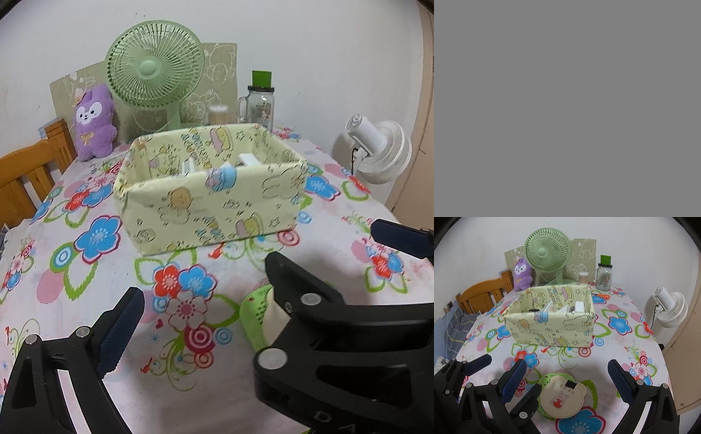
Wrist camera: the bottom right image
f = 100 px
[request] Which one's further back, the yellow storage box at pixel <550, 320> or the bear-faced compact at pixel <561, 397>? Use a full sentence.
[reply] In terms of distance to the camera, between the yellow storage box at pixel <550, 320> and the bear-faced compact at pixel <561, 397> the larger belongs to the yellow storage box.
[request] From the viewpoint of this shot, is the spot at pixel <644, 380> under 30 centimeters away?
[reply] Yes
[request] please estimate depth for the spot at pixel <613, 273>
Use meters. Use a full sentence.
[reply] The spot at pixel <613, 273> appears at a camera distance of 0.543 meters.
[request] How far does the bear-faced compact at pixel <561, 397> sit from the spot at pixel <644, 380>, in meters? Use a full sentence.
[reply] Taking depth into account, the spot at pixel <644, 380> and the bear-faced compact at pixel <561, 397> are 0.181 meters apart.
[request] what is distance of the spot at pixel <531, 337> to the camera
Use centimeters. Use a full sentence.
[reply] Measured from the camera, the spot at pixel <531, 337> is 22.5 centimeters away.
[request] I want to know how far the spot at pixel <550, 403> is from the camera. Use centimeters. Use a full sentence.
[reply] The camera is separated from the spot at pixel <550, 403> by 13.3 centimeters.
